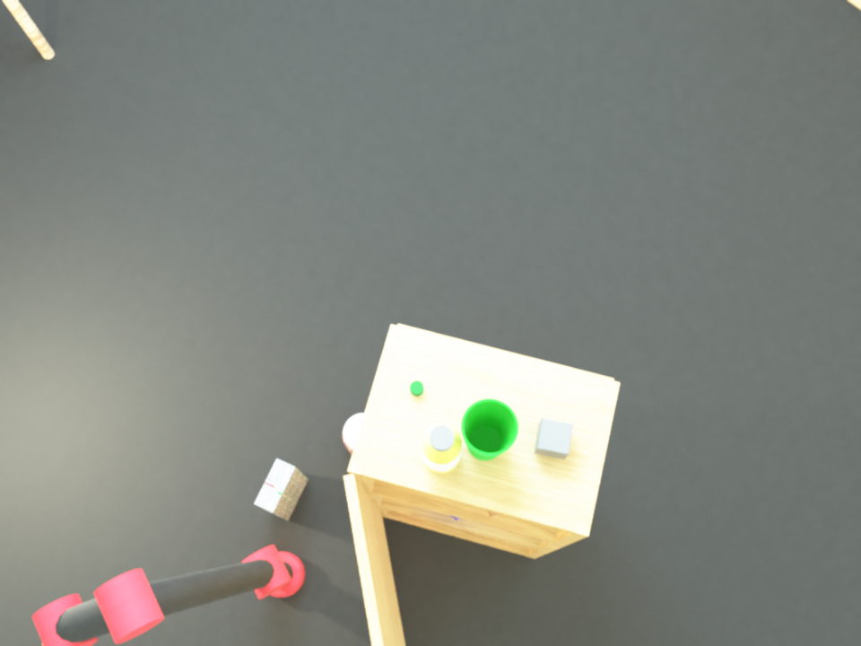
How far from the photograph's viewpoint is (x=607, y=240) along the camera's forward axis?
6.205 ft

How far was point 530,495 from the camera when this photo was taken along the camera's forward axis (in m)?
1.101

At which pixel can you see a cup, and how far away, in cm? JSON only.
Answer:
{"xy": [489, 428], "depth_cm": 112.5}

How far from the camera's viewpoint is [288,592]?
1.627 metres

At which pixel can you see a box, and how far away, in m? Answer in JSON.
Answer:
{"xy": [282, 490], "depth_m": 1.557}

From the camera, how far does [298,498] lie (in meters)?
1.708

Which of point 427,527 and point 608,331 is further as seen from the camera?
point 608,331

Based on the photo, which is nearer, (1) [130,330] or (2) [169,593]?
(2) [169,593]

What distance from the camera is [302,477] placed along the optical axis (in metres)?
1.670

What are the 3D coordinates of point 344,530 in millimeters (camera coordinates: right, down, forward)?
(-173, 418, 1697)

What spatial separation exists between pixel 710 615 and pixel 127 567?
1153 millimetres

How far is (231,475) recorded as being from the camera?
5.686ft

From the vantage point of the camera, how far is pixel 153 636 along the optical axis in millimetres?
1637

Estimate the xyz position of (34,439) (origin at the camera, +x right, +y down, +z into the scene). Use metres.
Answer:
(-0.827, 0.243, 1.760)

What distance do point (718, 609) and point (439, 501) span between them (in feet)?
2.330

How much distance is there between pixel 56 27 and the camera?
6.824 ft

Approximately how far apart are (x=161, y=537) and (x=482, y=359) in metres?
0.898

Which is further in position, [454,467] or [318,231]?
[318,231]

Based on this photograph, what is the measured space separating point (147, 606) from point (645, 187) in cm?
138.6
